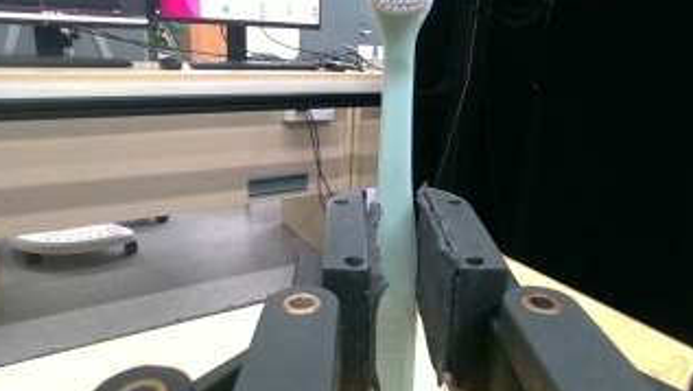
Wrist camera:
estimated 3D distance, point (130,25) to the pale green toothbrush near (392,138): 1.8 m
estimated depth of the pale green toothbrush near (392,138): 0.1 m
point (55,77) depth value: 1.2 m
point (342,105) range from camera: 1.3 m
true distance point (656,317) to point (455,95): 0.8 m
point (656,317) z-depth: 1.1 m
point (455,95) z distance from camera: 1.4 m
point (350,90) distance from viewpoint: 1.3 m
